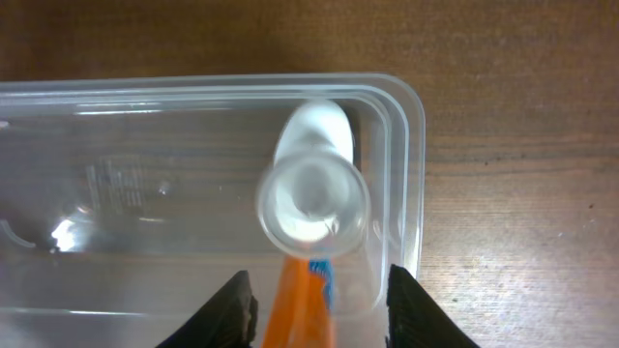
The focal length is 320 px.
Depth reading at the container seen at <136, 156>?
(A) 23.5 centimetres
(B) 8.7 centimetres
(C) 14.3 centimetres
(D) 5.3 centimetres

(A) 23.5 centimetres

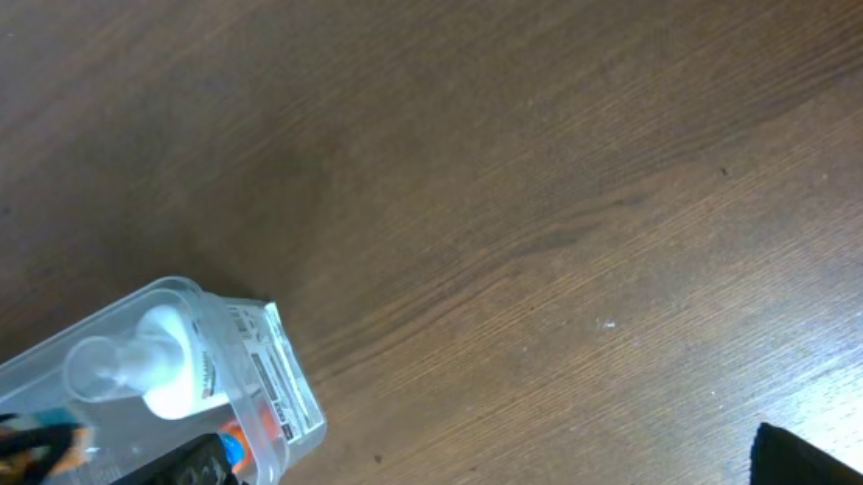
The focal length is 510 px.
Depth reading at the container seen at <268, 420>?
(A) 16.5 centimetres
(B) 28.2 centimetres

(B) 28.2 centimetres

